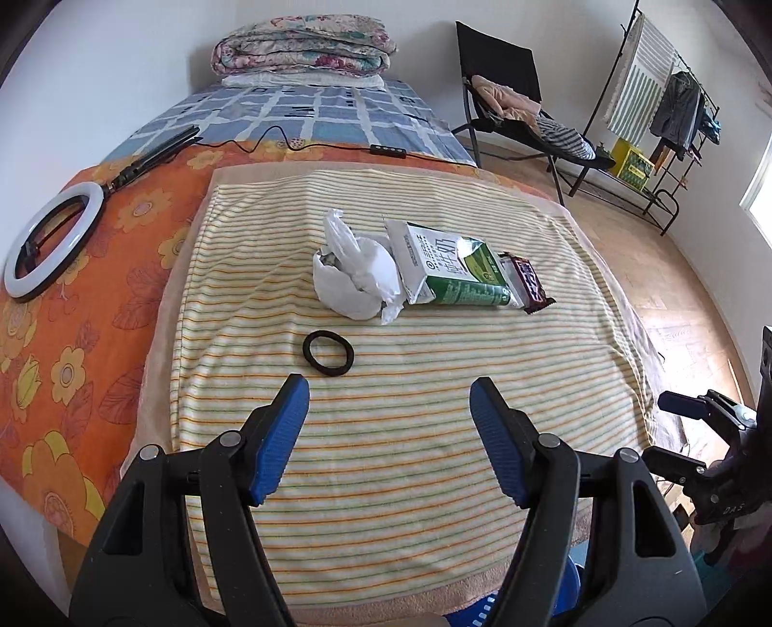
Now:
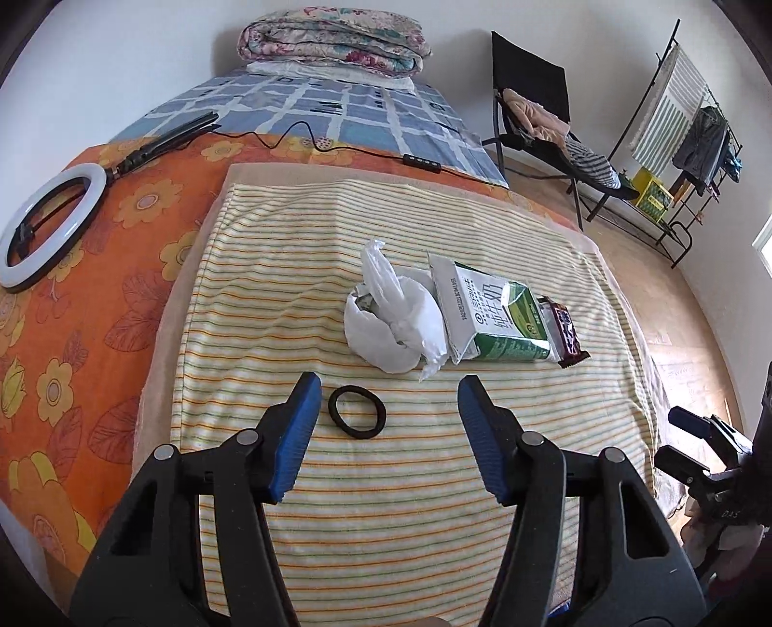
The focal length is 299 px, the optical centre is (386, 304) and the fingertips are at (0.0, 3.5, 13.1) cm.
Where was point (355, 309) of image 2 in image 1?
[320, 265]
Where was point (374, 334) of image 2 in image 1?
[337, 285]
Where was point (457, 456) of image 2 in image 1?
[424, 391]
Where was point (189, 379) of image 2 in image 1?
[187, 340]
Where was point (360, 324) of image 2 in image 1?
[325, 277]
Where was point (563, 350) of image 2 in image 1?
[527, 298]
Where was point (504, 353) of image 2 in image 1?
[460, 296]
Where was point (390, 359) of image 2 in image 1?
[353, 305]
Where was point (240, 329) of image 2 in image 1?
[228, 296]
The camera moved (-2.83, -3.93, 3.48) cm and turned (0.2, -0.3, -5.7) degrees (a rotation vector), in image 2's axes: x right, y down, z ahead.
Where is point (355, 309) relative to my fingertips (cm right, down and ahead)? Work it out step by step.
In image 1: (320, 265)
Lens distortion: small
Corrected for the turn = (320, 265) rotated by (-0.2, 0.3, 5.7) degrees = (326, 260)
Shift in y = 260 - 309 = -49 px
Pixels from centre = 260 - 304 = -44 px
Depth = (focal length * move down - pixels from centre * move ahead) / shift = (299 * (-3.93) - (-44) * 3.48) / (-49) = (-1175.07 - (-153.12)) / (-49) = -1021.95 / (-49) = 20.9 cm
Right of the camera = (x - centre x) * depth / focal length = (355 - 386) * 20.9 / 299 = -2.2 cm
Down from the camera = (y - centre y) * depth / focal length = (309 - 304) * 20.9 / 299 = 0.3 cm
From the fingertips = (right, down, depth) - fingertips = (-2.2, 0.3, 20.9) - (0.0, 3.5, 13.1) = (-2.2, -3.2, 7.8) cm
Between the fingers? no
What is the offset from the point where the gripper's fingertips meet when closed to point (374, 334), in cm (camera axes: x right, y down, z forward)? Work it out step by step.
In image 1: (337, 285)
Lens distortion: small
Corrected for the turn = (337, 285) rotated by (-0.2, 0.3, 5.7) degrees = (341, 281)
Shift in y = 281 - 334 = -53 px
Pixels from centre = 281 - 304 = -23 px
Depth = (focal length * move down - pixels from centre * move ahead) / shift = (299 * (-3.93) - (-23) * 3.48) / (-53) = (-1175.07 - (-80.04)) / (-53) = -1095.03 / (-53) = 20.7 cm
Right of the camera = (x - centre x) * depth / focal length = (374 - 386) * 20.7 / 299 = -0.8 cm
Down from the camera = (y - centre y) * depth / focal length = (334 - 304) * 20.7 / 299 = 2.1 cm
From the fingertips = (right, down, depth) - fingertips = (-0.8, 2.1, 20.7) - (0.0, 3.5, 13.1) = (-0.8, -1.4, 7.6) cm
Between the fingers? no
